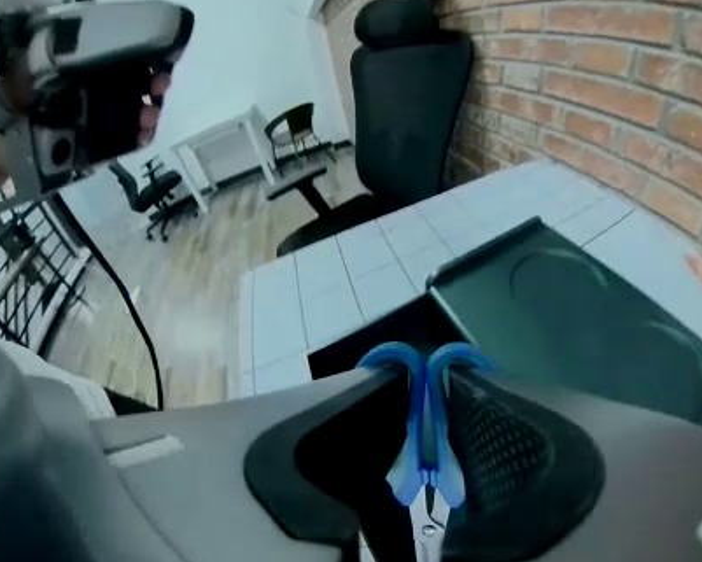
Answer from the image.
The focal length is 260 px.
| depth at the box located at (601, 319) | 14.4 centimetres |
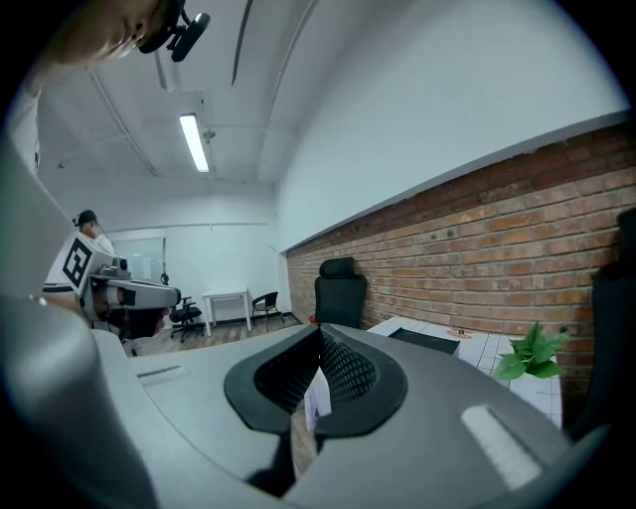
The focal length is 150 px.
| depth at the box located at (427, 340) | 41.1 centimetres |
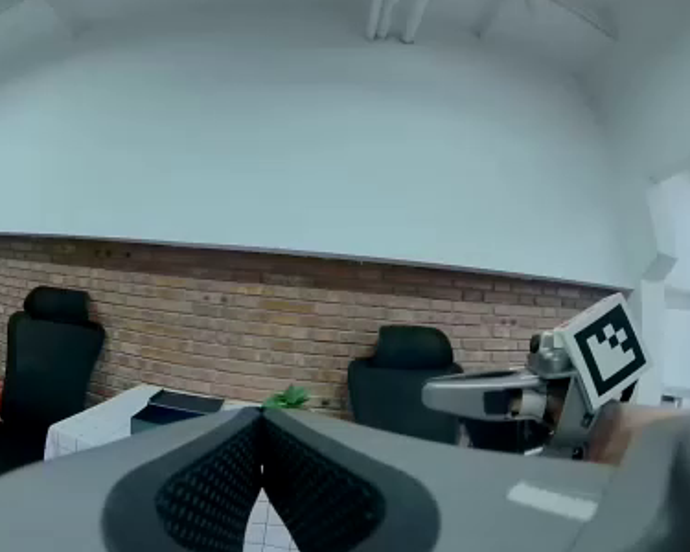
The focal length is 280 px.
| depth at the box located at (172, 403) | 71.7 centimetres |
